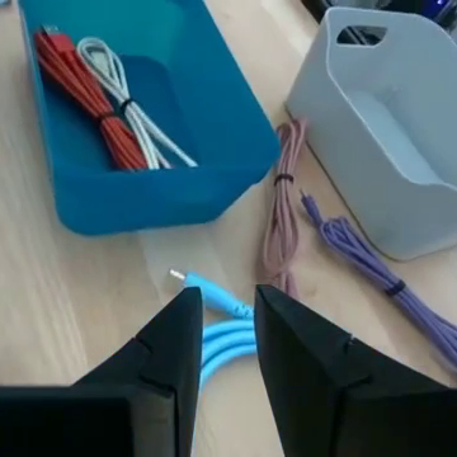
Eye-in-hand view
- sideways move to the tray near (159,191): Left: 2.6 cm.
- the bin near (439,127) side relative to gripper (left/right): Right.
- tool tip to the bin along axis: 28.1 cm.
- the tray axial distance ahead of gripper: 11.2 cm.
